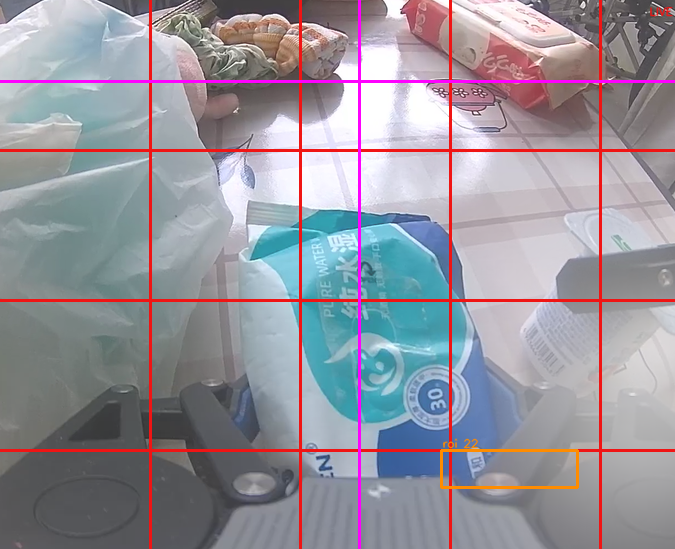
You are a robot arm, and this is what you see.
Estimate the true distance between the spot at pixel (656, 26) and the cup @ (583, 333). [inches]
Measured in 3D, the distance from the spot at pixel (656, 26) to the cup @ (583, 333) is 46.7 inches.
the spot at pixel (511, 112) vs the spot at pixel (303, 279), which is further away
Comparing the spot at pixel (511, 112) with the spot at pixel (303, 279), the object at greater depth is the spot at pixel (511, 112).
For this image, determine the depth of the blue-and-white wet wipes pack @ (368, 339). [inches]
Measured from the camera, the blue-and-white wet wipes pack @ (368, 339) is 4.6 inches away.
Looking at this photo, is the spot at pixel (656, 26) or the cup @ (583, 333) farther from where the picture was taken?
Measured from the camera, the farther of the spot at pixel (656, 26) and the cup @ (583, 333) is the spot at pixel (656, 26).
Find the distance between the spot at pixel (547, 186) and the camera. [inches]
The depth of the spot at pixel (547, 186) is 9.5 inches.
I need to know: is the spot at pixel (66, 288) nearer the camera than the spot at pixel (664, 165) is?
Yes.
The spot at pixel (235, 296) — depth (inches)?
The distance from the camera to the spot at pixel (235, 296) is 7.5 inches.
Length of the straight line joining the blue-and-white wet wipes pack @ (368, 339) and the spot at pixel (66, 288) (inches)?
The straight-line distance between the blue-and-white wet wipes pack @ (368, 339) and the spot at pixel (66, 288) is 3.5 inches.
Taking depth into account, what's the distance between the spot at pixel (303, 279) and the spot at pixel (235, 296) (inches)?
As the crow flies, the spot at pixel (303, 279) to the spot at pixel (235, 296) is 3.1 inches.
